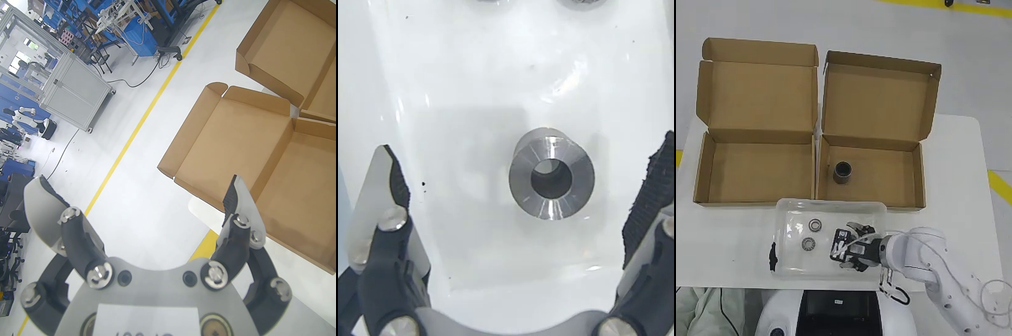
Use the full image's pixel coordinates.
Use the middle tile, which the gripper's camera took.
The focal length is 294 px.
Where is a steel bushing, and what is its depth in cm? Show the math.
Position in the image: (552, 182)
Edge pixels: (515, 148), (584, 204)
Apparent span = √((584 − 515)² + (204 − 148)²) = 89 px
True span ≈ 4.0 cm
Depth = focal length × true span ÷ apparent span = 294 × 4.0 ÷ 89 = 13.2 cm
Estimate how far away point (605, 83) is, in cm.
17.1
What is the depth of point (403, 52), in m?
0.17
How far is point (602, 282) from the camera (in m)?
0.18
